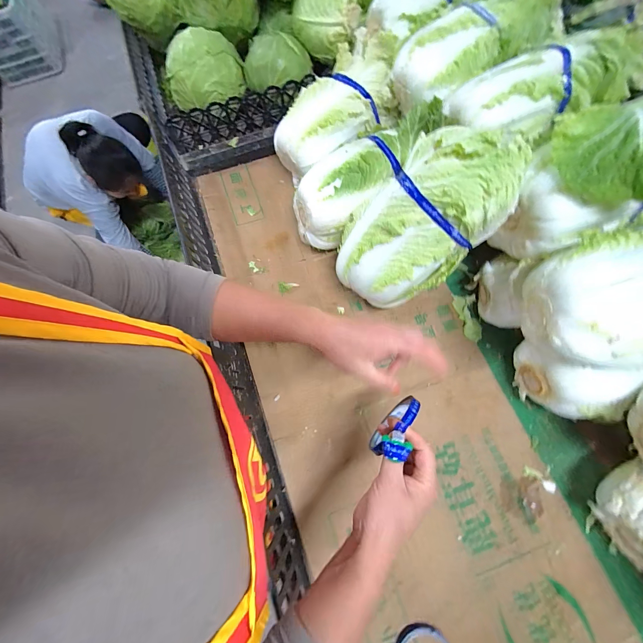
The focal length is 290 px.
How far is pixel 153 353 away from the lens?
21.0 cm

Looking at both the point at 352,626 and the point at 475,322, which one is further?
the point at 475,322

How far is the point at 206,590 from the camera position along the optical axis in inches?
6.45

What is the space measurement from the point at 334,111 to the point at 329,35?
0.232 meters

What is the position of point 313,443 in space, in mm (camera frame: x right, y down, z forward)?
(-15, 223, 523)

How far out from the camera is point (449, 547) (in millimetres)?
469

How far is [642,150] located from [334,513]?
647 millimetres

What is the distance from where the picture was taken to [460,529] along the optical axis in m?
0.474

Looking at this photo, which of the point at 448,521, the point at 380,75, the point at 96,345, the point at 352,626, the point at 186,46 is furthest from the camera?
the point at 186,46

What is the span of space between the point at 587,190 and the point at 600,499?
1.490ft

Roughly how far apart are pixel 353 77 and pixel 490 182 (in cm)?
42.0

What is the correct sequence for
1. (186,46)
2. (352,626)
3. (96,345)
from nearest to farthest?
1. (96,345)
2. (352,626)
3. (186,46)

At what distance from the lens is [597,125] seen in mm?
364

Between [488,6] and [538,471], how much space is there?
0.787 metres

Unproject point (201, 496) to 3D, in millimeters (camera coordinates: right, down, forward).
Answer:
(-78, 113, 185)

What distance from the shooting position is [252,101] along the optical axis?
2.151ft

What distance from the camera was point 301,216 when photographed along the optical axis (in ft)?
1.914

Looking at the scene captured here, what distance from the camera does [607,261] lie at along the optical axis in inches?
12.86

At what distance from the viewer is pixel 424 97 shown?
51.5 cm

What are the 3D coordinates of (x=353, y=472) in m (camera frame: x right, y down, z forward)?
(0.058, 0.272, 0.515)

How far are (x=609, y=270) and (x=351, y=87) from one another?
53.8 centimetres

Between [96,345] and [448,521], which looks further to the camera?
[448,521]
